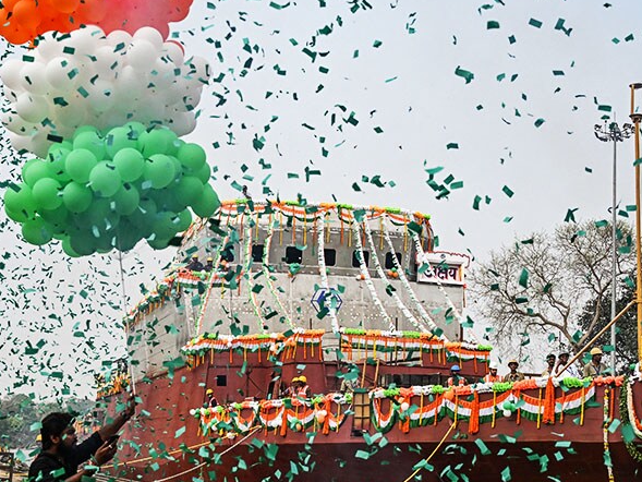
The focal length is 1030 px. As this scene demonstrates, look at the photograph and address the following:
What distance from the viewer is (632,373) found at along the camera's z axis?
1432 centimetres

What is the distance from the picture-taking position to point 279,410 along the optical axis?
19395mm

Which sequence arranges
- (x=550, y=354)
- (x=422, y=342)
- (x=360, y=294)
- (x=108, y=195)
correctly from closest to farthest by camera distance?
(x=108, y=195) < (x=550, y=354) < (x=422, y=342) < (x=360, y=294)

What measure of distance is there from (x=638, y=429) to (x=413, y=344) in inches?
294

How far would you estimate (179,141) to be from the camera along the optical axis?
9.46 metres

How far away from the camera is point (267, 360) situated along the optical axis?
2223 centimetres

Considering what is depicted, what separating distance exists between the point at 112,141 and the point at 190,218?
1225 mm

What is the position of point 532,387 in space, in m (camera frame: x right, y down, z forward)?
(3.01, 2.09, 14.75)

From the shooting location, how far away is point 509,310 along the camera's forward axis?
45.8 metres

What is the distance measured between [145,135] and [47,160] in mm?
934

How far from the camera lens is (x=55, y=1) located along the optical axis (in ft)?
31.2

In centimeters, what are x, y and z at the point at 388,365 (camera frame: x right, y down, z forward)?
(136, 252, 2087)

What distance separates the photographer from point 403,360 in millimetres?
20957

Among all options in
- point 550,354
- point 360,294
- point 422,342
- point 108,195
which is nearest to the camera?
point 108,195

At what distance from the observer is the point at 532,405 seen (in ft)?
48.5

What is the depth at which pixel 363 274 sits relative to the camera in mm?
24169

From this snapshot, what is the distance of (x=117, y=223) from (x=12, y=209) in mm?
1080

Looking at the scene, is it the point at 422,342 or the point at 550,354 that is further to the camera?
the point at 422,342

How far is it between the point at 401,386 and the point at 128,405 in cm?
1405

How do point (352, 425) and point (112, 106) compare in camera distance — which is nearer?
point (112, 106)

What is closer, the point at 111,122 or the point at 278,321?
the point at 111,122

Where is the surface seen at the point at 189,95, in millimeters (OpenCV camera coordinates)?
(-1250, -1379, 9792)

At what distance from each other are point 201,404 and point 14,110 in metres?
14.4
